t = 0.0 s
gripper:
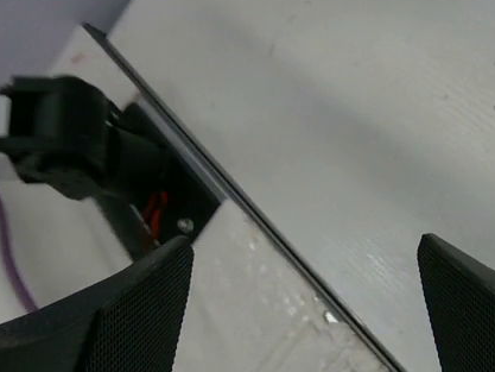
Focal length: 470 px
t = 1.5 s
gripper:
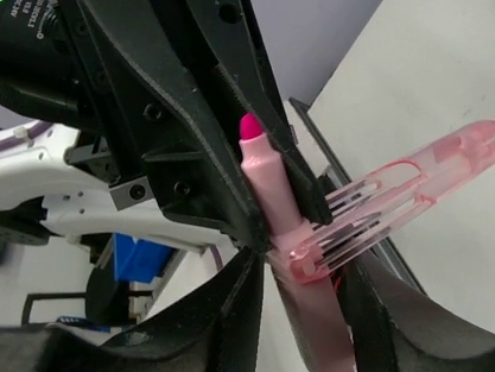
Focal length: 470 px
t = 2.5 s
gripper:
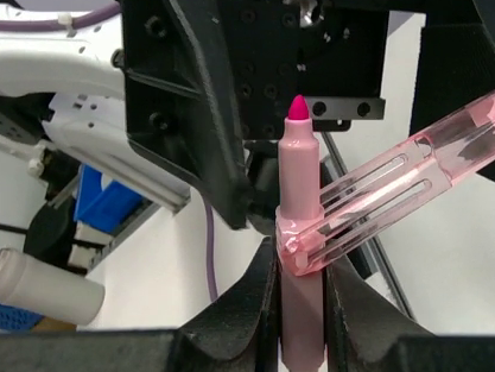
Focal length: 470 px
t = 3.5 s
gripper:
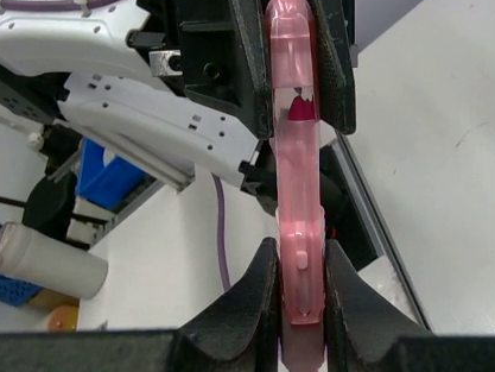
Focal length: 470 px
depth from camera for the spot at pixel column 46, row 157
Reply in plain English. Its depth is about 60.5 inches.
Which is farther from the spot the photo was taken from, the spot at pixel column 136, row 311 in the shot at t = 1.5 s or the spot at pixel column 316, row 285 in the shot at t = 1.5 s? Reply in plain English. It's the spot at pixel column 136, row 311 in the shot at t = 1.5 s.
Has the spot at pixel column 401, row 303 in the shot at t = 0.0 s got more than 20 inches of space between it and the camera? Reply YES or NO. NO
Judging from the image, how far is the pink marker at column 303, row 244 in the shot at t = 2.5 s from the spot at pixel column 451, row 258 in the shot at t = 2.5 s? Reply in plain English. Approximately 14.5 inches.
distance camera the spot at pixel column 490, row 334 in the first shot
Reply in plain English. Somewhere near 3.4 inches.
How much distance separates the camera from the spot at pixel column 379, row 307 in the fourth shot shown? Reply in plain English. Close to 3.4 inches.
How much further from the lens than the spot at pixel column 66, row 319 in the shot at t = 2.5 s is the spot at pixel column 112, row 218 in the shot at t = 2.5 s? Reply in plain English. Depth difference is 10.2 inches.
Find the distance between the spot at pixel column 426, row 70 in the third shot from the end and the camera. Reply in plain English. I'd say 20.2 inches.
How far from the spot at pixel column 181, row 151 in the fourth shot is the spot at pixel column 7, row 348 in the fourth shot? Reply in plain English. The distance is about 18.5 inches.
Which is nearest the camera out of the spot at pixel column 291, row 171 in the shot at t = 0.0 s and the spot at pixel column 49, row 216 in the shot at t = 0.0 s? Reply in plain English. Looks like the spot at pixel column 291, row 171 in the shot at t = 0.0 s.
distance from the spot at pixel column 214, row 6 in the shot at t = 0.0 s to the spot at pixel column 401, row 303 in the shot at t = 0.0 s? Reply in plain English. roughly 14.7 inches
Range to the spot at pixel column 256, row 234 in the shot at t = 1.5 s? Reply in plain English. About 4.7 inches.
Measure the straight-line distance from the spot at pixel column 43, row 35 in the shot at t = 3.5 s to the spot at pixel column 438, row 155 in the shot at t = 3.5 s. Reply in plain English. Around 15.7 inches.
